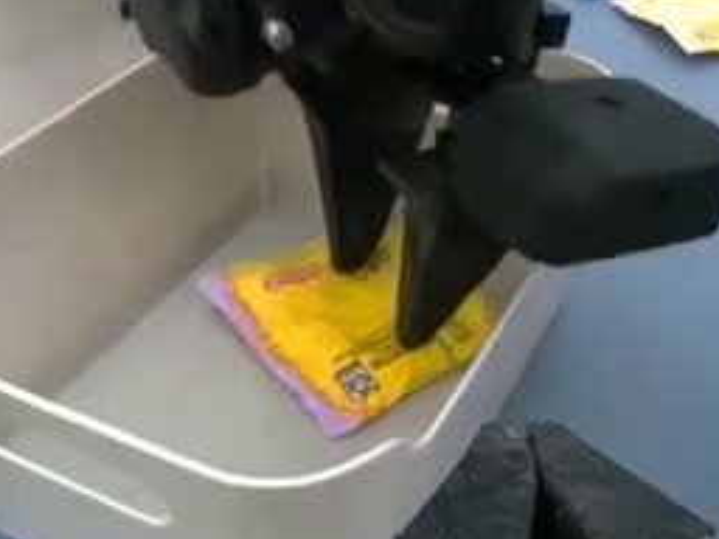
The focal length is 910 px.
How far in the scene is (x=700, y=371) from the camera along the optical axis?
29.4 cm

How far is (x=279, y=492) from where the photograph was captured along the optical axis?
16.9cm

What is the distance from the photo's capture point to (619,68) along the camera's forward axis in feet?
1.51

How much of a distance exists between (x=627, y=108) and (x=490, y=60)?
0.04 meters

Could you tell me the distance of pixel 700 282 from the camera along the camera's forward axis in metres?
0.33

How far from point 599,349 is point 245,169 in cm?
14.7

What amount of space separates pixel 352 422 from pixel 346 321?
0.04 m

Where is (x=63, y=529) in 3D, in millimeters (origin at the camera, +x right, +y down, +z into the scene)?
(-71, 63, 224)

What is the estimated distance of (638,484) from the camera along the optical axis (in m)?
0.08

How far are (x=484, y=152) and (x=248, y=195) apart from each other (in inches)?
6.70

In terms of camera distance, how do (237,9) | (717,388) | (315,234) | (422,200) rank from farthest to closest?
(315,234)
(717,388)
(422,200)
(237,9)

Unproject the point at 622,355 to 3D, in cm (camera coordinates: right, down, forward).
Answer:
(8.9, 2.9, 30.1)

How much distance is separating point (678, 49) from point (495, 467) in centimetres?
44.1

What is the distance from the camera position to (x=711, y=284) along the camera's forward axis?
1.079ft

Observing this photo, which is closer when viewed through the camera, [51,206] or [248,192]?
[51,206]

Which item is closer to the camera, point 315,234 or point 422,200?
point 422,200

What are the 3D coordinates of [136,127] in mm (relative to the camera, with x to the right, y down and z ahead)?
(-68, -43, 290)

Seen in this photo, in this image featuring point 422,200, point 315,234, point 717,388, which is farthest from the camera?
point 315,234

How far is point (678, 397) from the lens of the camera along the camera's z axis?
285 mm

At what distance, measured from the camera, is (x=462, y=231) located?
252 millimetres

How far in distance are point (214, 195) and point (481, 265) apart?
0.379 feet

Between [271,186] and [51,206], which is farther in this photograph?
[271,186]

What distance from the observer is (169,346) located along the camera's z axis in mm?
307
